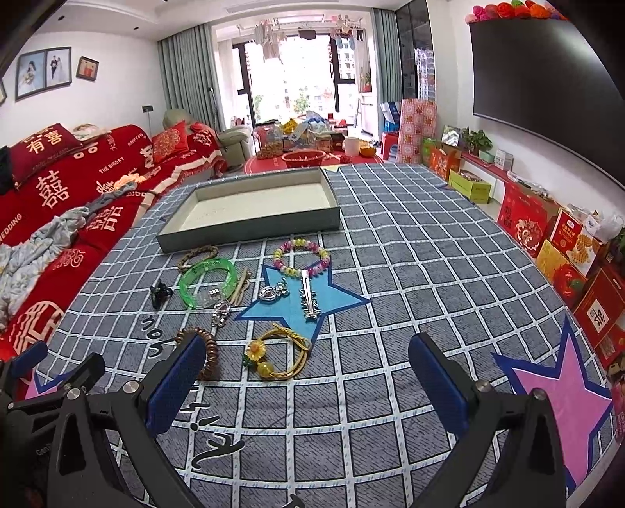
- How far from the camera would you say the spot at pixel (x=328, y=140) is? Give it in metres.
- 1.176 metres, roughly.
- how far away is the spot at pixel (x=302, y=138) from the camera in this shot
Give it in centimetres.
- Estimated at 127.4 centimetres.
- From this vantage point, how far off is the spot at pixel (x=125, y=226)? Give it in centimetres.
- Approximately 90.6 centimetres.
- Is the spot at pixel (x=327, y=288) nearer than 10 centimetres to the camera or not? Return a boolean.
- false
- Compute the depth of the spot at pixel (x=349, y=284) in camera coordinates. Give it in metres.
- 0.262 metres or so.
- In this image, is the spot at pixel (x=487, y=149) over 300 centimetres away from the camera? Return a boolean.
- false
